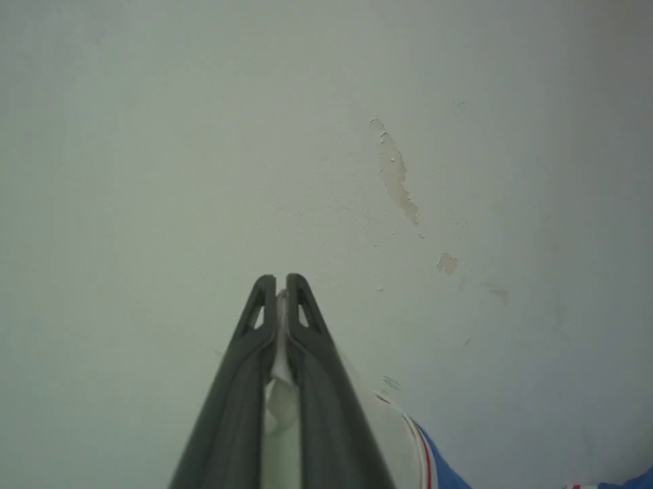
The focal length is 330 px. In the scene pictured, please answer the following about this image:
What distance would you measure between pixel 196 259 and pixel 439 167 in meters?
0.196

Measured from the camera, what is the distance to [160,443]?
21.5 cm

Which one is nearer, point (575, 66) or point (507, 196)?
point (507, 196)

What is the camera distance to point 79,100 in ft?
0.690

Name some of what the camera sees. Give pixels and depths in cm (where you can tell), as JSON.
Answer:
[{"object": "pale wall", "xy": [129, 135], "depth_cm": 21.9}, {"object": "garment", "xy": [395, 434]}]

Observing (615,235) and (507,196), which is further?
(615,235)

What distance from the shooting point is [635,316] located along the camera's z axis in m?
0.293

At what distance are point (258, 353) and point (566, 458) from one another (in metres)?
0.305

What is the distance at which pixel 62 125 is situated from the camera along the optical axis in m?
0.209

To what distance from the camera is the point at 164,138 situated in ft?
0.737

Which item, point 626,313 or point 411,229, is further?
point 626,313

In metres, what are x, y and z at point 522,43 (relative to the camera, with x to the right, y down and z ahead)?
(0.173, -0.178, 0.303)

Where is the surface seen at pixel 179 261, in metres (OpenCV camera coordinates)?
(-0.101, 0.012, 0.224)

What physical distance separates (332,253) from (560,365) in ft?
0.643

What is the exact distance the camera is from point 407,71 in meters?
0.271

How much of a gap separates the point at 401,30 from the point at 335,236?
6.94 inches

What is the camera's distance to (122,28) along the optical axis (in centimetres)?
21.6

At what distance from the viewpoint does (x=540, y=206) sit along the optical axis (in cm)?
29.3
